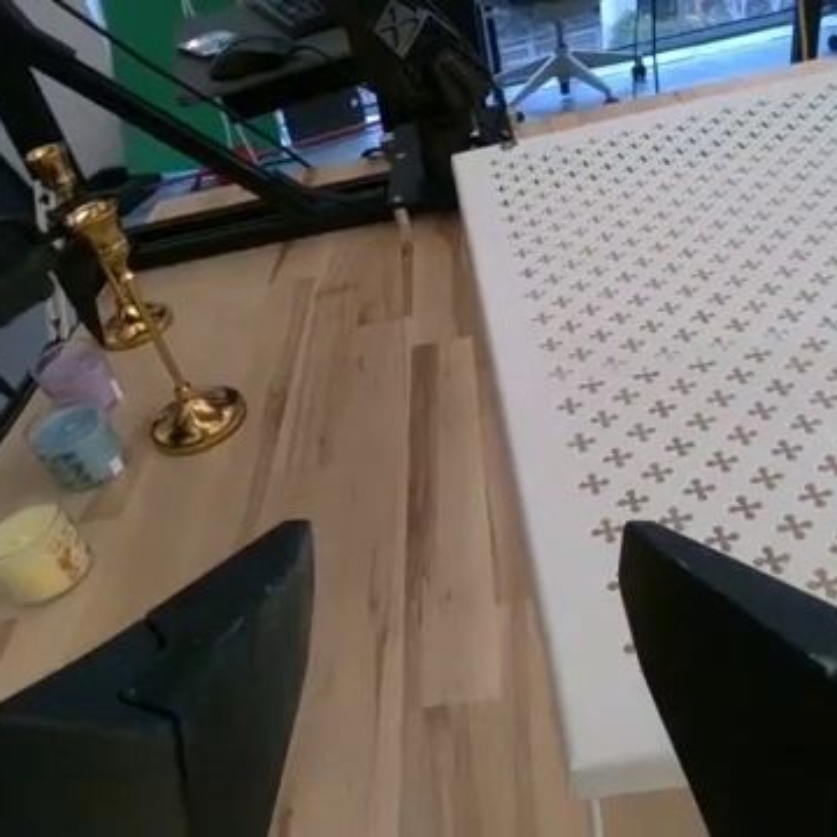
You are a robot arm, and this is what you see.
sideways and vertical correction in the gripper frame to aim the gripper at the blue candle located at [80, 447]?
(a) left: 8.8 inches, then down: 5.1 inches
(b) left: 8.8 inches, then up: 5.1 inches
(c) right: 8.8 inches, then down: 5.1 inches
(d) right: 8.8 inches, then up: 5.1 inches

a

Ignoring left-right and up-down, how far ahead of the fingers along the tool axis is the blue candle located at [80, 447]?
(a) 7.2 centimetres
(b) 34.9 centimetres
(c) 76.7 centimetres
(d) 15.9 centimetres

b

